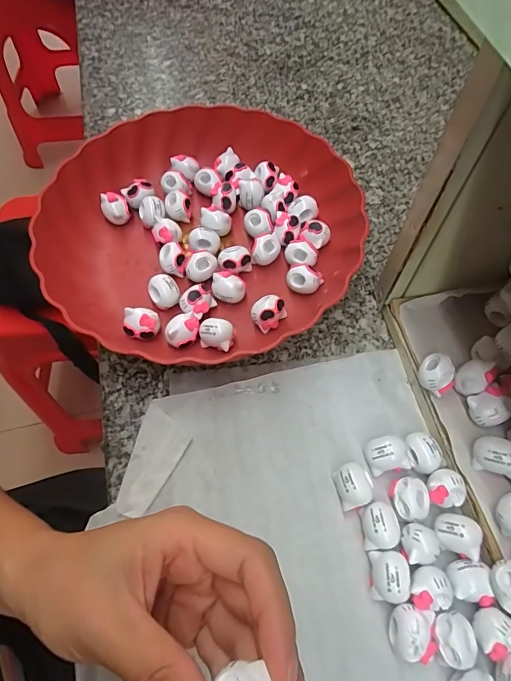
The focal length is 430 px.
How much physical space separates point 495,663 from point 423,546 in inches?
2.48

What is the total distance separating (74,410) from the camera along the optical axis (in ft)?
3.714

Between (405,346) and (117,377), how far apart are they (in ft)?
0.682

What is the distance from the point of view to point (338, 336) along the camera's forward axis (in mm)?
323

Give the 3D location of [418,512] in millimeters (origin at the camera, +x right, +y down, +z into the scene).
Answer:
(94, 100, 247)

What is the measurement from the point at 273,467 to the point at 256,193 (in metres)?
0.224

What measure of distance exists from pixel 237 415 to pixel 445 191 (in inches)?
7.21

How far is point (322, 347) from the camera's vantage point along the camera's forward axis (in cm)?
31.9

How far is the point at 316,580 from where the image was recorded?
0.807 ft

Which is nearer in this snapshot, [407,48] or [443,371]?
[443,371]

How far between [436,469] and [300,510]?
0.284 feet

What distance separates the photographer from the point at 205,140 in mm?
386

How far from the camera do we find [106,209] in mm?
359

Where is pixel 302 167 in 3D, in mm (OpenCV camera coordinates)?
(42, -152, 374)

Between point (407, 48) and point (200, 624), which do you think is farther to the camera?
point (407, 48)

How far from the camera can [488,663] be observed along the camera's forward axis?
0.719 feet

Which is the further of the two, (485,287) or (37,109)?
(37,109)

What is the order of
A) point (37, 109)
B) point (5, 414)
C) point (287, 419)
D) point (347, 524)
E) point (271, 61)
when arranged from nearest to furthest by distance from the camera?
point (347, 524) < point (287, 419) < point (271, 61) < point (5, 414) < point (37, 109)

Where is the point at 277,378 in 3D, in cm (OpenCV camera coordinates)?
(1.6, 2.7, 29.9)

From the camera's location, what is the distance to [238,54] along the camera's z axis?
500 mm

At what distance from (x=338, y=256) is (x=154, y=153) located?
191mm

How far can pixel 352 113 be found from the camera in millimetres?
448

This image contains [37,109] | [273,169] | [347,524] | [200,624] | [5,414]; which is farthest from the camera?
[37,109]
